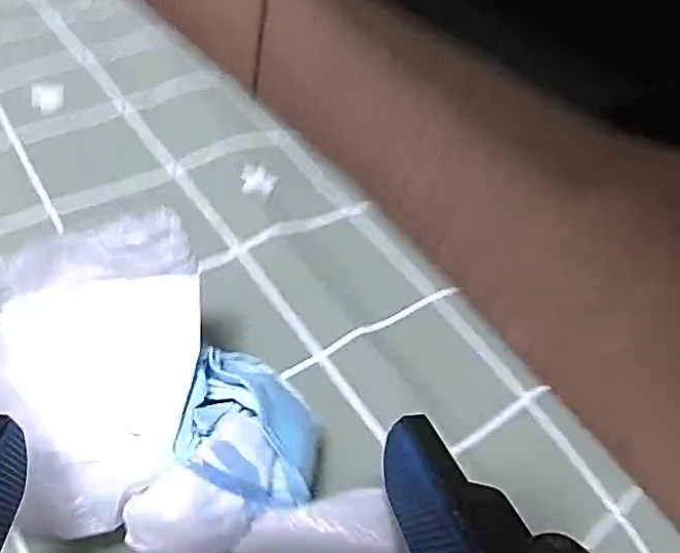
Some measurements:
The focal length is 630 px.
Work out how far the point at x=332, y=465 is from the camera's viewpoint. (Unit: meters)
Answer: Roughly 0.161 m from the viewpoint.
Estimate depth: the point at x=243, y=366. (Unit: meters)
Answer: Somewhere near 0.136 m.
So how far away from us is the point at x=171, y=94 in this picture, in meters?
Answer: I'd say 0.255 m.
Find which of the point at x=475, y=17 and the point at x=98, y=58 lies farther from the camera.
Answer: Probably the point at x=98, y=58.
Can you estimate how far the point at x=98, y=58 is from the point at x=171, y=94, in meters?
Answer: I'd say 0.047 m.
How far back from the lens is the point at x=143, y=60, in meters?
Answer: About 0.270 m from the camera.
